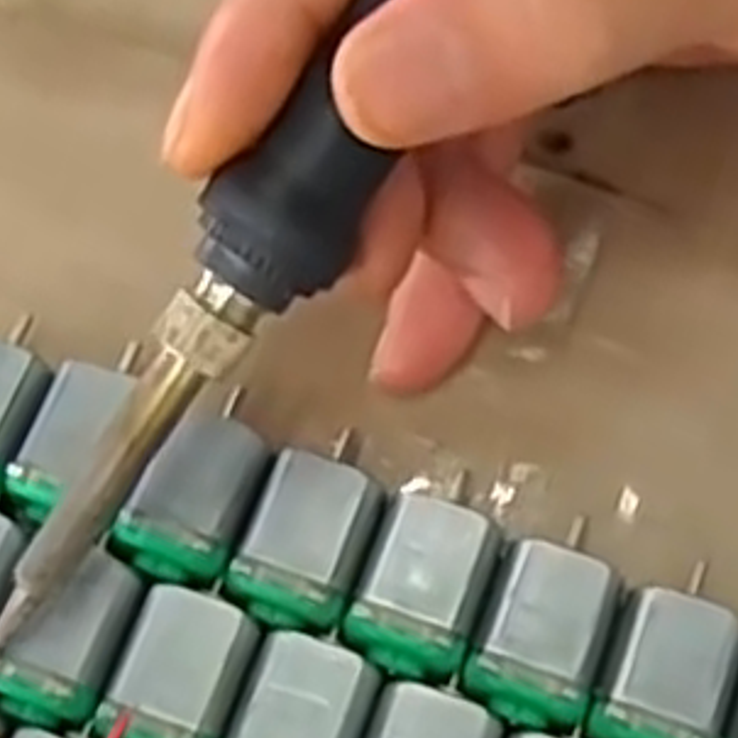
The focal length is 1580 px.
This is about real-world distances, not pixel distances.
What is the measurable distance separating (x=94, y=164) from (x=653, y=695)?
0.135 m

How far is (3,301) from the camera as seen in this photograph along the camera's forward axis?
0.273 meters

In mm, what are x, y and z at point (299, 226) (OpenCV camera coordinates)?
(-9, -19, 209)

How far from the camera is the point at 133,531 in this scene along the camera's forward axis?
0.242 m

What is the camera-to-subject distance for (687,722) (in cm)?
22.8

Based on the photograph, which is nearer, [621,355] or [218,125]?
[218,125]

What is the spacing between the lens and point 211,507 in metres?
0.245

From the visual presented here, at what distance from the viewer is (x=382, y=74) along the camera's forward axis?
197mm

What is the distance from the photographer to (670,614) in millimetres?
235

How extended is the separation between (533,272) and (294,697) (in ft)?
0.238

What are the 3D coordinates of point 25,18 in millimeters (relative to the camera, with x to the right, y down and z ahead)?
(-65, -66, 296)

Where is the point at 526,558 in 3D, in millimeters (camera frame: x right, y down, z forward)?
(24, 29, 238)

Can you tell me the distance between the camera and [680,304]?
272 mm

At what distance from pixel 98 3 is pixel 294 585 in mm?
126

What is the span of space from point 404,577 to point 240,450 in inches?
1.34

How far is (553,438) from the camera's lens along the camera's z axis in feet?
0.863

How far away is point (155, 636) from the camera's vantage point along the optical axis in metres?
0.236

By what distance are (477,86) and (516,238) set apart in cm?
4.3

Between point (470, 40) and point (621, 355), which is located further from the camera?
point (621, 355)

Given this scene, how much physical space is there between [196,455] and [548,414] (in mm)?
60
